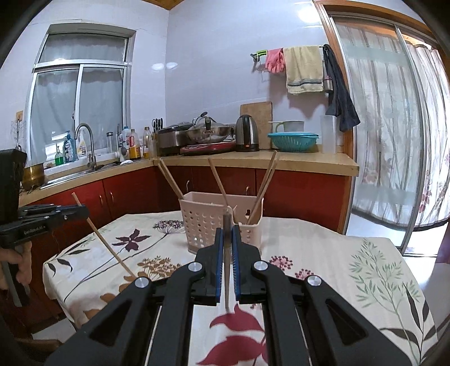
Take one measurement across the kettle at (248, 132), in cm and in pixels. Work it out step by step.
Actual size ≈ 13.8 cm
Opposite edges: (235, 133), (258, 132)
Apparent size = sqrt((258 - 235)^2 + (133 - 132)^2) = 23 px
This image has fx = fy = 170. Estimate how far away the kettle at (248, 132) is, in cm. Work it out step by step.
Distance = focal length * actual size / apparent size = 170 * 13.8 / 23 = 102.0 cm
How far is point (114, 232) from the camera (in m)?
0.512
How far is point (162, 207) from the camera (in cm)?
114.8
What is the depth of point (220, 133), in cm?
104.1
